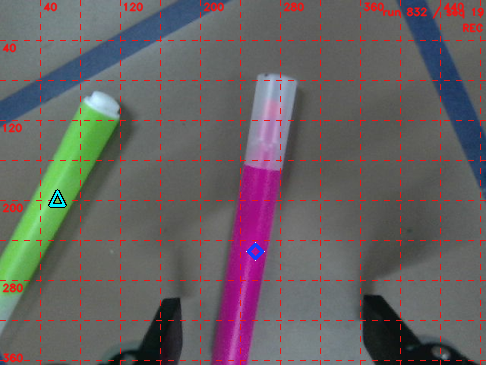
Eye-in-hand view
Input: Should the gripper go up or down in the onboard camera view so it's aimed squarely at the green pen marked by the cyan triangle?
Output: up
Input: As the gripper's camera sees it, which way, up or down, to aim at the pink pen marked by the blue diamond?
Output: up
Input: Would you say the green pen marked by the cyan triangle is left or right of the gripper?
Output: left
